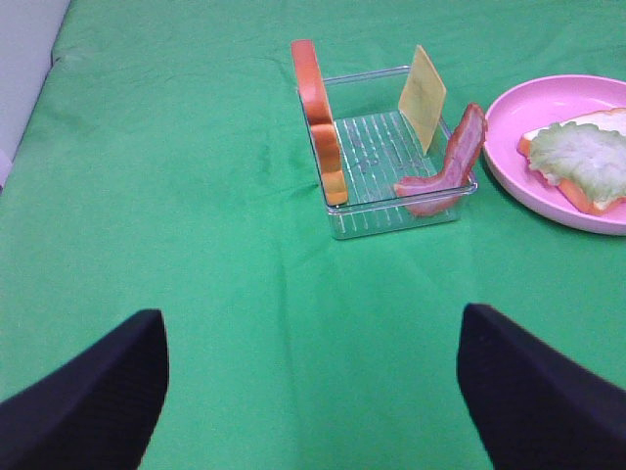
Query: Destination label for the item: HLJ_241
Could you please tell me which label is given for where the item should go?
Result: The item should go to the place labelled HLJ_241.
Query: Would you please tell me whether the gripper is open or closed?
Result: The gripper is open.
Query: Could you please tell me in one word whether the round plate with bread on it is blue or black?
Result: Pink
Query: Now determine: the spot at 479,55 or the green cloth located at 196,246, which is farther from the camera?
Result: The spot at 479,55, it's more distant.
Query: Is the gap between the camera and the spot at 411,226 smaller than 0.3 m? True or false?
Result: false
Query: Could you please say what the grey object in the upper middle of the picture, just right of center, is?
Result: A small wire basket
